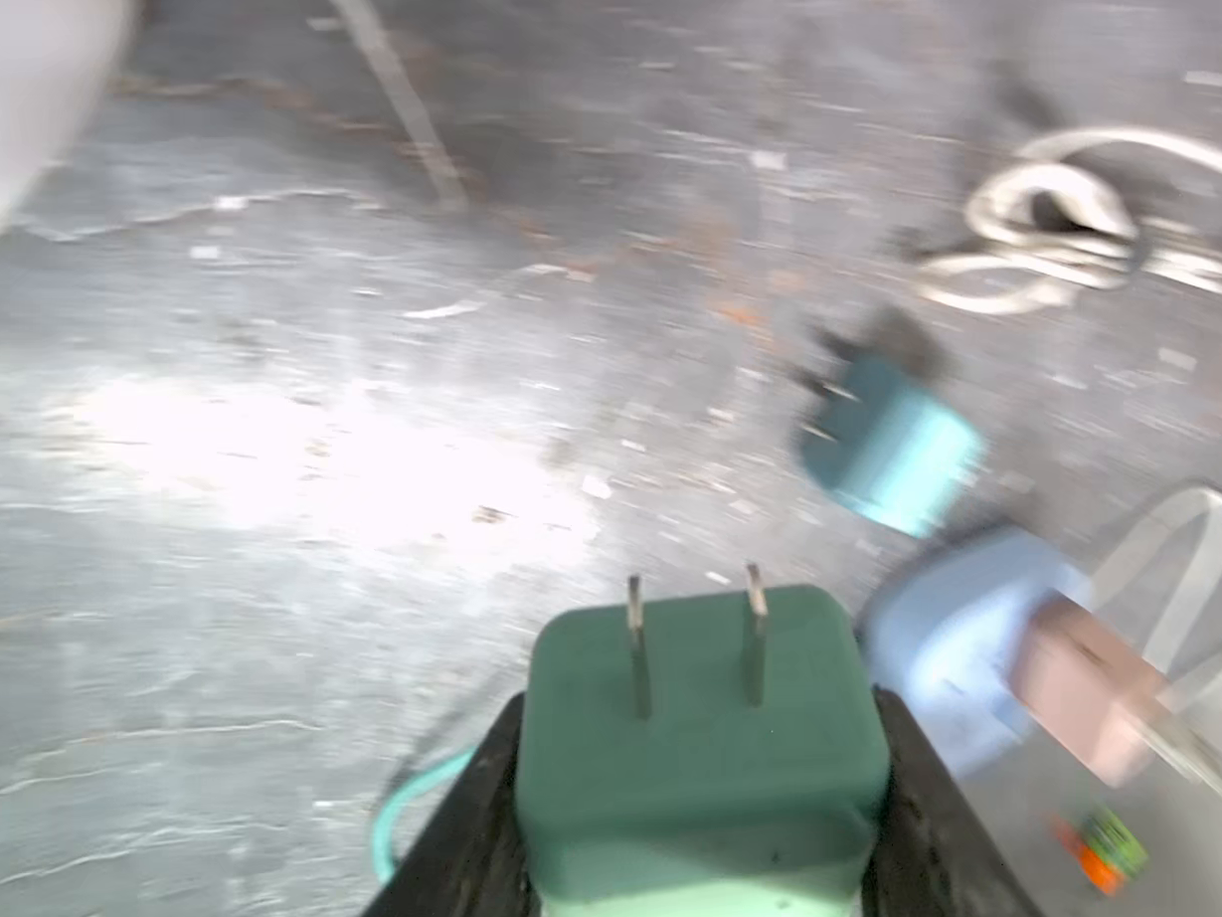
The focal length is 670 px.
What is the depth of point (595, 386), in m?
0.172
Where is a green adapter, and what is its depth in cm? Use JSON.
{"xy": [700, 746], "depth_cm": 7.2}
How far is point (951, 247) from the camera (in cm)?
21.5
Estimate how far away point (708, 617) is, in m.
0.085
